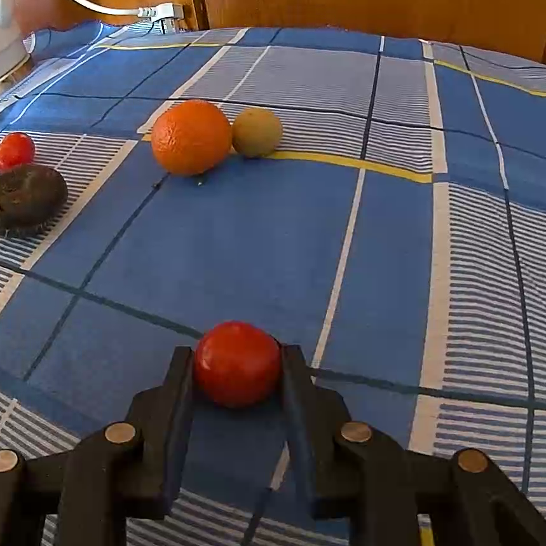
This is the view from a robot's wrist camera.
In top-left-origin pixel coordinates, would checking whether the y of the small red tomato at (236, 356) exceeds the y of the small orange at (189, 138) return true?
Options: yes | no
yes
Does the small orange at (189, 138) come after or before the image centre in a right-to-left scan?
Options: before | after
after
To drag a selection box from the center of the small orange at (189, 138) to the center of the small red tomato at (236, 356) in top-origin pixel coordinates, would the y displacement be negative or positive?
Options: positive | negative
positive
